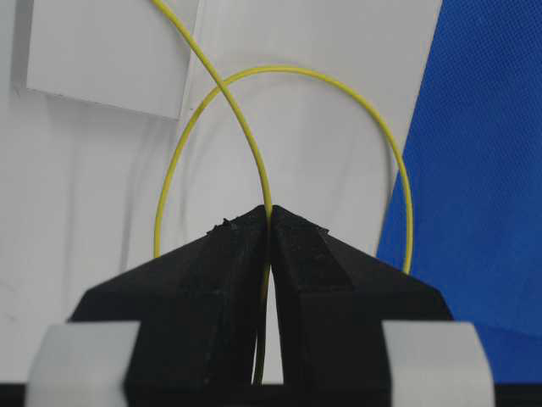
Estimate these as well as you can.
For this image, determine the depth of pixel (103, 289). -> 78 millimeters
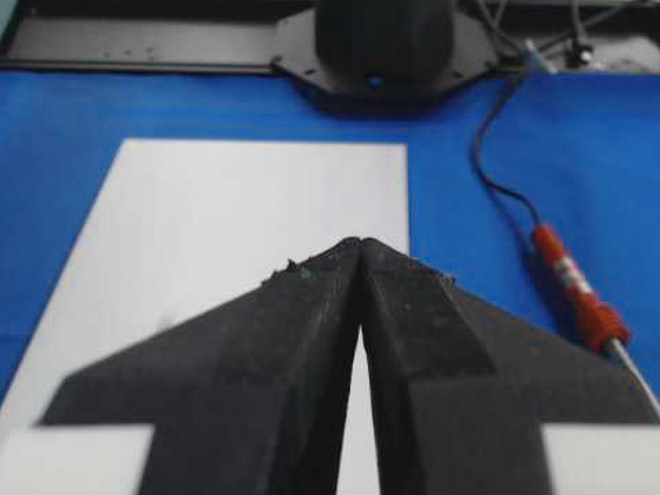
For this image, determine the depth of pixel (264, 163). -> 616 millimeters
